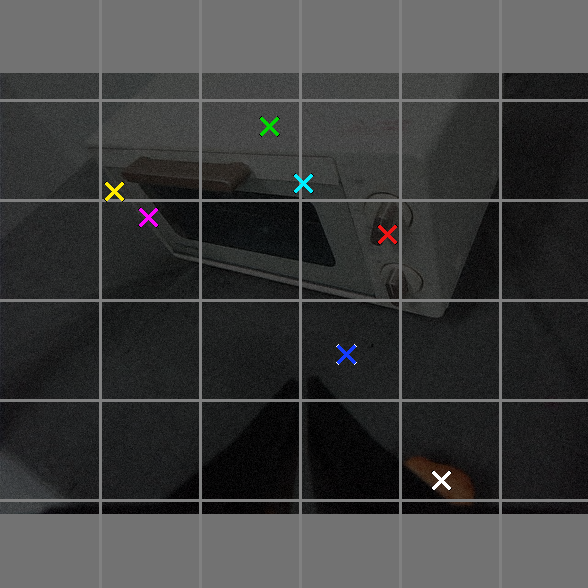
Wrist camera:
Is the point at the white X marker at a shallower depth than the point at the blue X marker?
yes
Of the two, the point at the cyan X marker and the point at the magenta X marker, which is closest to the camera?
the point at the cyan X marker
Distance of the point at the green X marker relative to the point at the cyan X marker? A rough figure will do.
0.05 m
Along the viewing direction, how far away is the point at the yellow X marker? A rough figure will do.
0.77 m
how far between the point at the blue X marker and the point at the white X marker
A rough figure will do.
0.15 m
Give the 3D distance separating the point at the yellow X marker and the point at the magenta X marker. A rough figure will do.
0.32 m
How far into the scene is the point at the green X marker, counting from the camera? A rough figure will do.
0.32 m
